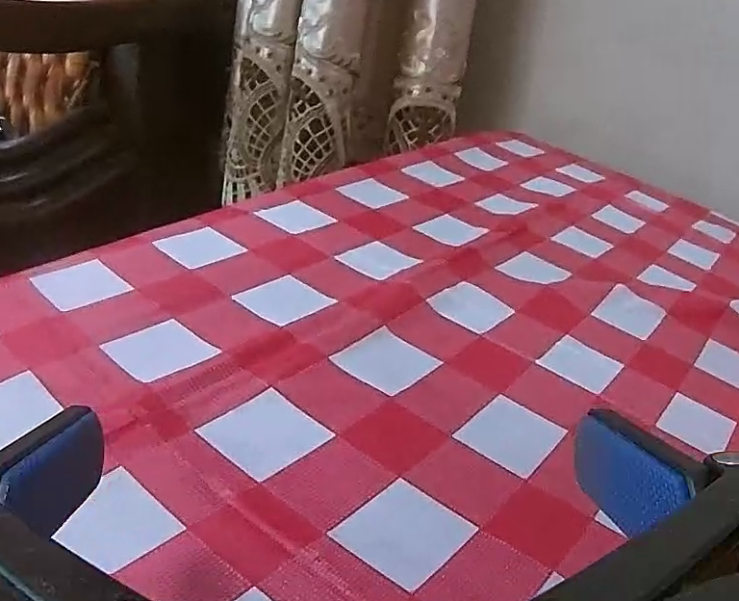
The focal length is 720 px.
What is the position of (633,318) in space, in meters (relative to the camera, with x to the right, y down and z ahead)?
(0.133, 0.011, 0.346)

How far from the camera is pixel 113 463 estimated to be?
206mm

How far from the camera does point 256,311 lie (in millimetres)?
294

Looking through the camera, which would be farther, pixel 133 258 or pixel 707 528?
pixel 133 258

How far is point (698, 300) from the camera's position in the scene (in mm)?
373

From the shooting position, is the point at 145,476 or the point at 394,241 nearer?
the point at 145,476

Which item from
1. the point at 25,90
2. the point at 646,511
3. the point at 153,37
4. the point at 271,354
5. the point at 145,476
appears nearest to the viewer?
the point at 646,511

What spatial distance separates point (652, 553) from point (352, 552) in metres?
0.133

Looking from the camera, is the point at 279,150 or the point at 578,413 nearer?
the point at 578,413

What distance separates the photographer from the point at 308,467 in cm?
22.2

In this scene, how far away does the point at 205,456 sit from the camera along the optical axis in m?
0.217

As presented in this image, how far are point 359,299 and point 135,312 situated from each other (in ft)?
0.320

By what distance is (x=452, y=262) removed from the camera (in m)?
0.364

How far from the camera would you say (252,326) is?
11.25 inches

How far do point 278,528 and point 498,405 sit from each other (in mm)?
104

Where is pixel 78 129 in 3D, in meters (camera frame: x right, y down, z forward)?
(-0.297, -0.171, 0.678)

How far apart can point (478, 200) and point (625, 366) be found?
7.01 inches

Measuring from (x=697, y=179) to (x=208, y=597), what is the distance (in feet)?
1.780

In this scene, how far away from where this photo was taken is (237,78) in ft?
2.069

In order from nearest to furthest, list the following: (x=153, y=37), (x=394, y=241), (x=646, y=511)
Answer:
1. (x=646, y=511)
2. (x=394, y=241)
3. (x=153, y=37)

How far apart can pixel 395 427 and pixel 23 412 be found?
126mm

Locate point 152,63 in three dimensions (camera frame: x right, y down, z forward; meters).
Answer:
(-0.211, -0.228, 0.649)

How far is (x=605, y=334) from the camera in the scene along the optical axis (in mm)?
326
